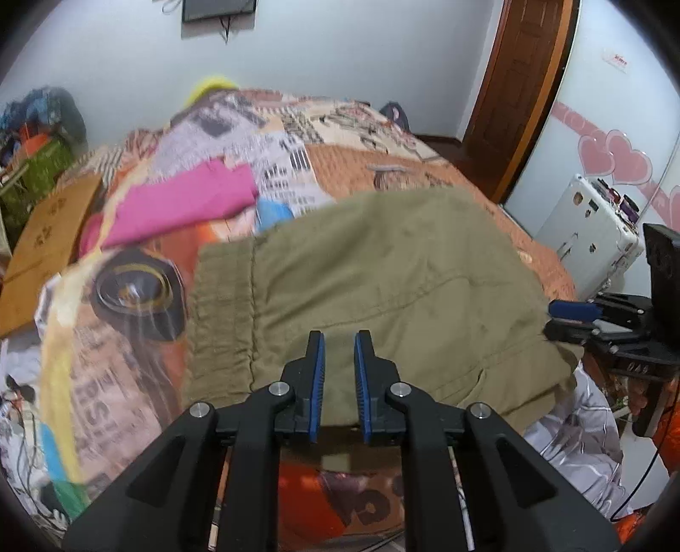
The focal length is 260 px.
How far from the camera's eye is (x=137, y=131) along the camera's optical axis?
0.671 m

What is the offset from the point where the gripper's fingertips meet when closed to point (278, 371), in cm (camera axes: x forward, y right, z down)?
(1.4, -3.7, 2.3)

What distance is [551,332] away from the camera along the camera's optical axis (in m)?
0.161

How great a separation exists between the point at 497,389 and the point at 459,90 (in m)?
2.525

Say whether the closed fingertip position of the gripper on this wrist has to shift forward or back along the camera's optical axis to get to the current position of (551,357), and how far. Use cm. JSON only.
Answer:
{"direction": "forward", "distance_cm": 2.9}

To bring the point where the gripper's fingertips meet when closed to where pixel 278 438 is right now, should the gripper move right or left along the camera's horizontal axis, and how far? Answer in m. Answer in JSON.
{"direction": "left", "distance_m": 0.019}

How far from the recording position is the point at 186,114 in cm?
60.3

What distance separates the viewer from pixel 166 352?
20.5 cm

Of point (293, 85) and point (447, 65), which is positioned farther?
point (447, 65)

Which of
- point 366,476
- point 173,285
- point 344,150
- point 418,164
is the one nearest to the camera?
point 366,476

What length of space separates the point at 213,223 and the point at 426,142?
225.2 centimetres

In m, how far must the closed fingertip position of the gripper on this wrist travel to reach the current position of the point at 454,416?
0.071

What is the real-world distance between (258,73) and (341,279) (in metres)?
1.616

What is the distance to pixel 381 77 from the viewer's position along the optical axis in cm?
145.9

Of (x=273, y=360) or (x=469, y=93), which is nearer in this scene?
(x=273, y=360)

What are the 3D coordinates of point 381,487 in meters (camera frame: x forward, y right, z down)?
(0.121, 0.025, 0.132)

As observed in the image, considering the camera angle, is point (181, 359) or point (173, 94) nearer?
point (181, 359)

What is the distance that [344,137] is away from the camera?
48.1 cm

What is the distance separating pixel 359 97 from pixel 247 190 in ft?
5.441

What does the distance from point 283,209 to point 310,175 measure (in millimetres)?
126

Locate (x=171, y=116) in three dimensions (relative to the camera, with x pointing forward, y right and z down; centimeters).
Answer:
(109.7, -100.9, -93.9)

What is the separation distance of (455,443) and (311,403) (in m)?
0.050

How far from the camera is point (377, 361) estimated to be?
101mm

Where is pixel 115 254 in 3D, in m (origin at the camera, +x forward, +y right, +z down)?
(0.246, -0.293, -0.026)

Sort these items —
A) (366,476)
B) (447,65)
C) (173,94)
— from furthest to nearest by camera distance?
(447,65) → (173,94) → (366,476)

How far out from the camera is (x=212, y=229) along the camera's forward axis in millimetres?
333

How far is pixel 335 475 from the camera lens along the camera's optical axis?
127 mm
